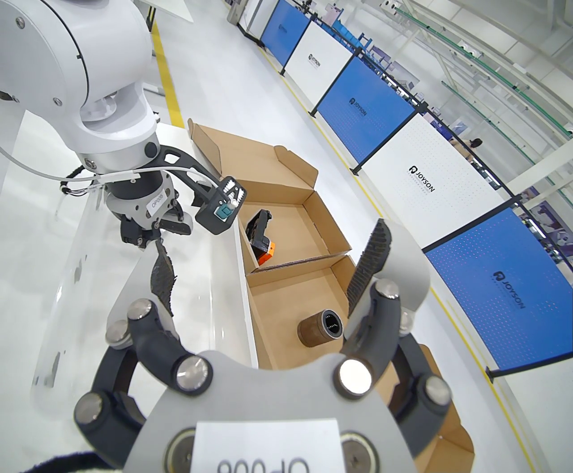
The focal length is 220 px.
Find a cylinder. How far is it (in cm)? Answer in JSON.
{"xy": [323, 327], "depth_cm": 36.1}
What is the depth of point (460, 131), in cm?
309.3
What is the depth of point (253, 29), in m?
4.152
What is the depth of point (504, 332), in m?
1.954
